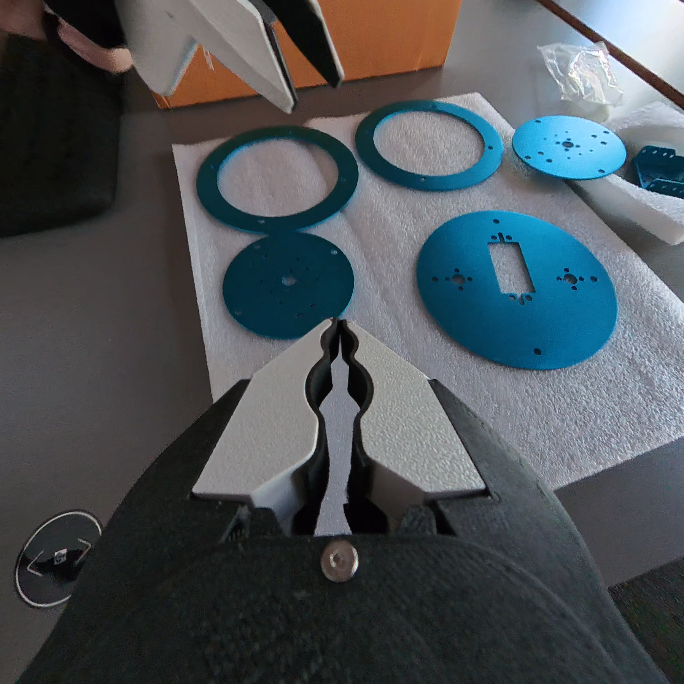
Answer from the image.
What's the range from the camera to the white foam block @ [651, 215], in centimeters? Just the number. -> 20.4
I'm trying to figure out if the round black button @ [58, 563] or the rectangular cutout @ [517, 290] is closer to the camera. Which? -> round black button
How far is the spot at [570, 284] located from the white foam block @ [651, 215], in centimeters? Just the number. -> 8.2
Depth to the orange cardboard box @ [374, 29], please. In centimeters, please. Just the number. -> 27.6
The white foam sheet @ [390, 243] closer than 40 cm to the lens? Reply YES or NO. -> YES
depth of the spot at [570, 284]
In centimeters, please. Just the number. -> 18.9
